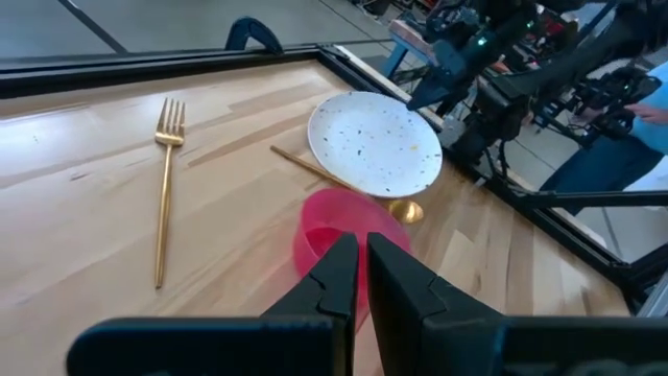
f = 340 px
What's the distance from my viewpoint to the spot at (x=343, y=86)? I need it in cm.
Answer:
69.7 cm
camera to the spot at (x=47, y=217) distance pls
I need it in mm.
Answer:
244 mm
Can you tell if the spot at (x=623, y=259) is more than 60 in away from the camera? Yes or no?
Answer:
No
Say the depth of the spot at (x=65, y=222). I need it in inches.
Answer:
9.7 in
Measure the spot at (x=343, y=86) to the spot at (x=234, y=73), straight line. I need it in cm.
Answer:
24.8 cm
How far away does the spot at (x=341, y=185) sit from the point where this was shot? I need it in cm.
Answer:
44.2 cm
